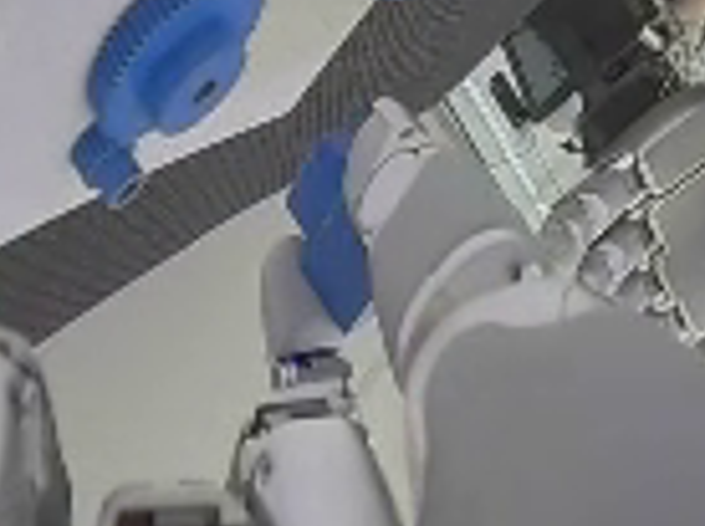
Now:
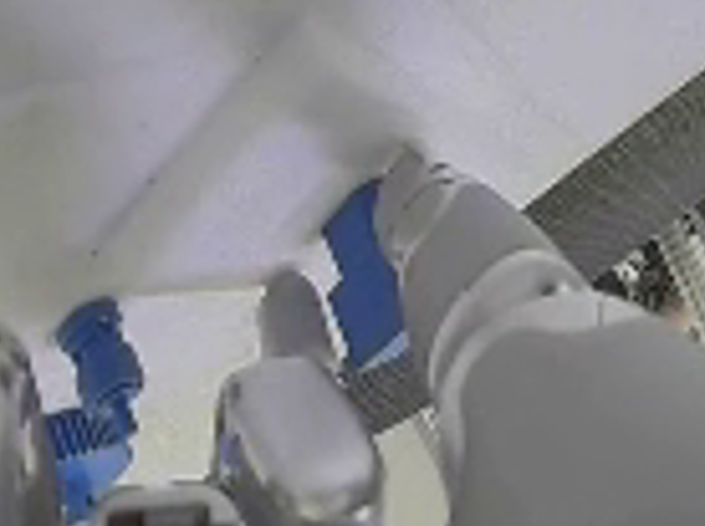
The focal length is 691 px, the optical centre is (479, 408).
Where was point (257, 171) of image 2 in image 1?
out of view
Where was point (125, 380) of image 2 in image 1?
out of view
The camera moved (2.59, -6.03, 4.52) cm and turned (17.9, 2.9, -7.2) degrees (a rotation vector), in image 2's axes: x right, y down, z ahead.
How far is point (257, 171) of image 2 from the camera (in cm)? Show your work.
Match in image 1: out of view, so can't triangulate
Depth ≈ 11.4 cm
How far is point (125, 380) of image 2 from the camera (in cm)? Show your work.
Match in image 1: out of view, so can't triangulate
Depth ≈ 12.3 cm
